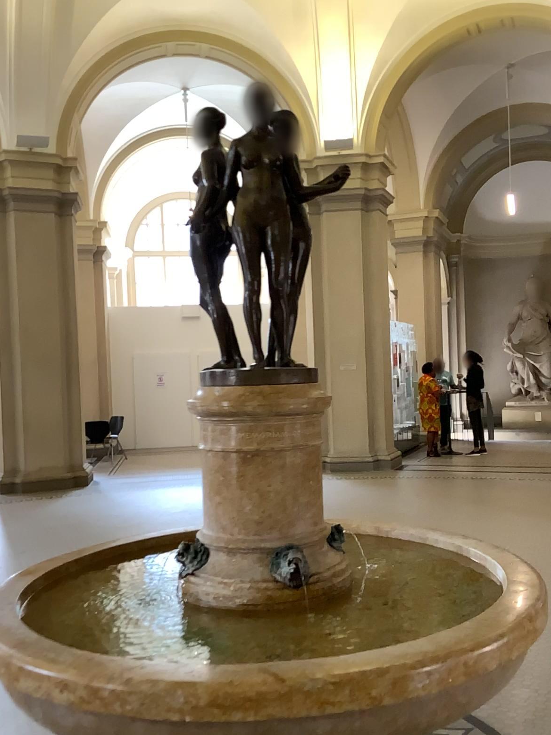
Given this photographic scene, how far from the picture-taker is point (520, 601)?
7.47ft

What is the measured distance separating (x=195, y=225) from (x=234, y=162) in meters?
0.26

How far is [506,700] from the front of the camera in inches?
130

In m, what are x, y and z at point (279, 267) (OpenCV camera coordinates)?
(0.02, -0.35, 2.65)

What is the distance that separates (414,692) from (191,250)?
161 cm

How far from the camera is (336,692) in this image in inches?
72.1

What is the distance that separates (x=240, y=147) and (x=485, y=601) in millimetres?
1703

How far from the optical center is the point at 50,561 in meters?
3.03

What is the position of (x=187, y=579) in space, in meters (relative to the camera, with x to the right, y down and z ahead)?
(-0.30, 0.73, 2.61)

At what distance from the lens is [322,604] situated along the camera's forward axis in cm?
257

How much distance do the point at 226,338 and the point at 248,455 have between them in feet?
1.40

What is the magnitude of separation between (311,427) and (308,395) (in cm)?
12

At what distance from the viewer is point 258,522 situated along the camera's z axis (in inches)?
101

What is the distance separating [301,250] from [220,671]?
1.51m

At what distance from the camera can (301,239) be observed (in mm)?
2787

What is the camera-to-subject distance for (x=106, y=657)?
1.97 metres

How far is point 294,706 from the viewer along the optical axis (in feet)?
5.97

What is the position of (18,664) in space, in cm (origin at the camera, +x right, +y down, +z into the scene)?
(-70, 81, 207)
